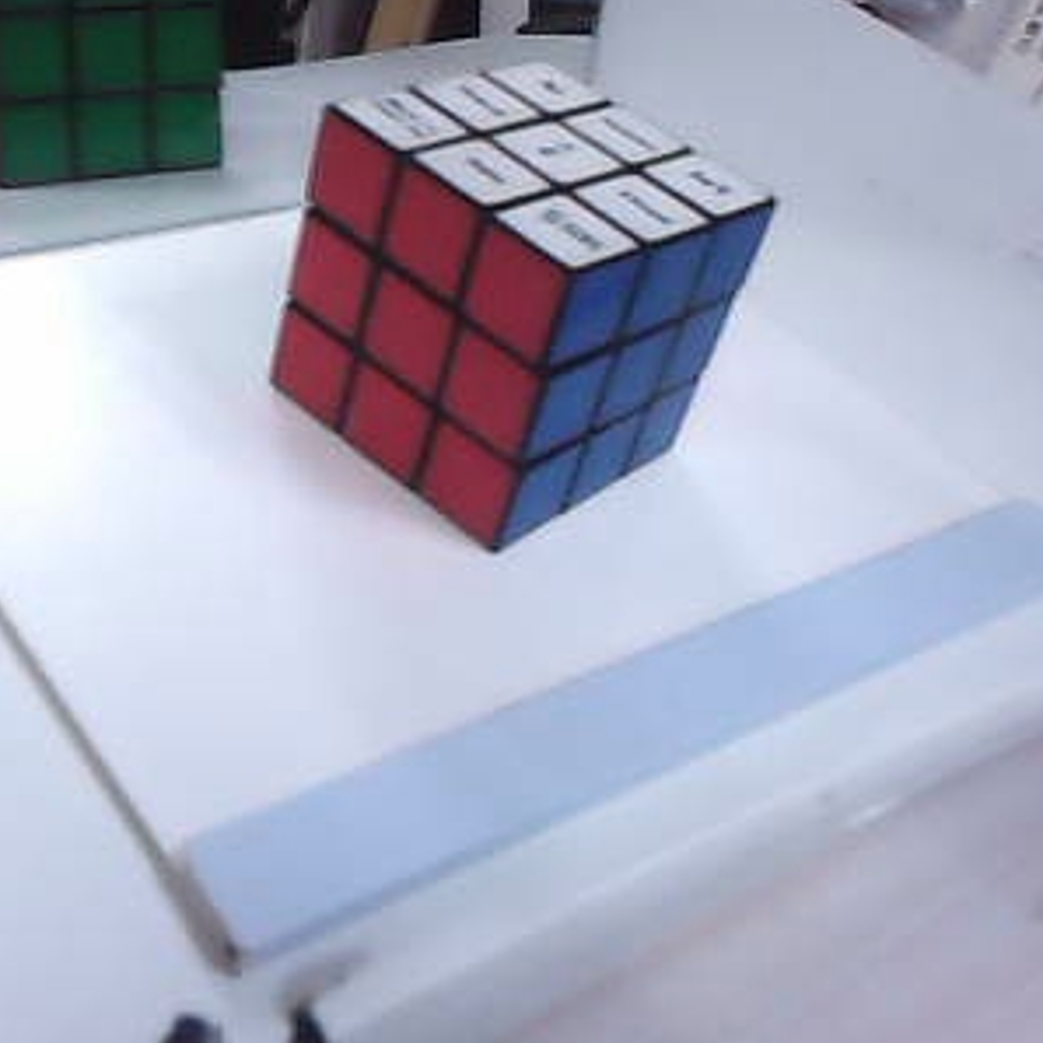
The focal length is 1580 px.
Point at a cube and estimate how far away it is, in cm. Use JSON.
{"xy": [516, 271], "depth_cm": 24.5}
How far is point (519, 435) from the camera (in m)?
0.256
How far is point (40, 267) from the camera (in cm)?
30.8
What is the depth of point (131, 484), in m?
0.262
